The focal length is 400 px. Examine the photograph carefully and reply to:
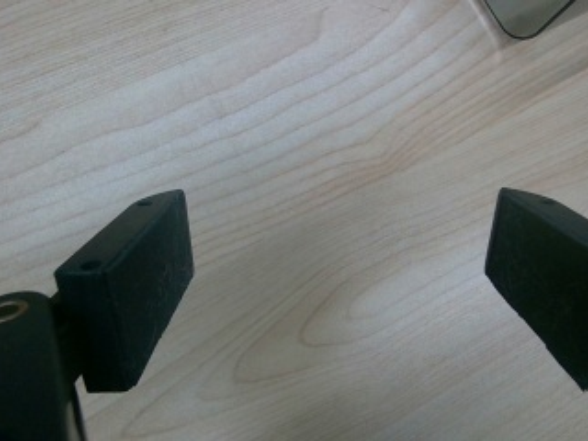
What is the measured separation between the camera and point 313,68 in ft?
0.582

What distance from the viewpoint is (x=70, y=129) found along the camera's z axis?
0.166m

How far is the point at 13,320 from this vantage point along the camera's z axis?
0.221 feet

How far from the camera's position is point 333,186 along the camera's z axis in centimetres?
17.1

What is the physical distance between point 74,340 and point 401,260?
12.8 cm

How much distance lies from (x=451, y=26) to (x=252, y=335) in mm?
168

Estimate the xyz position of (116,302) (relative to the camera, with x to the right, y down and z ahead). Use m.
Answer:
(-0.031, 0.015, 0.072)

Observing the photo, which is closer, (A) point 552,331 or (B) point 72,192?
(A) point 552,331

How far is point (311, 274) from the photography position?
165 millimetres

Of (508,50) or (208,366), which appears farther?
(508,50)

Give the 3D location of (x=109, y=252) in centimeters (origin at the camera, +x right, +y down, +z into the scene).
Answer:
(-3.4, 0.6, 7.6)

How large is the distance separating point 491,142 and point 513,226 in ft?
0.324

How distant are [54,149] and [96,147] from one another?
16mm

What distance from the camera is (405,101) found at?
0.178m

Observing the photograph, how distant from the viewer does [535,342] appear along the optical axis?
0.167 meters

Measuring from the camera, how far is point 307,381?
159mm

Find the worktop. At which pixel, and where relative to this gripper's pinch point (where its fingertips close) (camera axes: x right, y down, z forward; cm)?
[293, 120], offset (-1.6, -4.5, 6.3)
